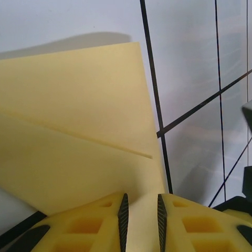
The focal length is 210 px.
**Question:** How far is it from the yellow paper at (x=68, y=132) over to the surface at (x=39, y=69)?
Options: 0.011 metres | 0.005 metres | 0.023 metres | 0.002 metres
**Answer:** 0.023 metres

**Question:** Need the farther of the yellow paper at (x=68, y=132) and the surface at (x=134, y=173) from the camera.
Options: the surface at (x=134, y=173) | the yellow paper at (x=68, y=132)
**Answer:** the surface at (x=134, y=173)

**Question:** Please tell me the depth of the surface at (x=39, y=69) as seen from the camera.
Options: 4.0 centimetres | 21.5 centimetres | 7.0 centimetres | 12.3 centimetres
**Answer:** 7.0 centimetres

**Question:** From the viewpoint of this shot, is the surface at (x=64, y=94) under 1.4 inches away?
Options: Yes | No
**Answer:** No

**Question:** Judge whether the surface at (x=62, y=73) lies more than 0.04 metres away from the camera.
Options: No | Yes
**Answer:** Yes

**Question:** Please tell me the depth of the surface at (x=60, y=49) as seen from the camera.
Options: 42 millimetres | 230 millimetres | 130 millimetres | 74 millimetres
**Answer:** 74 millimetres

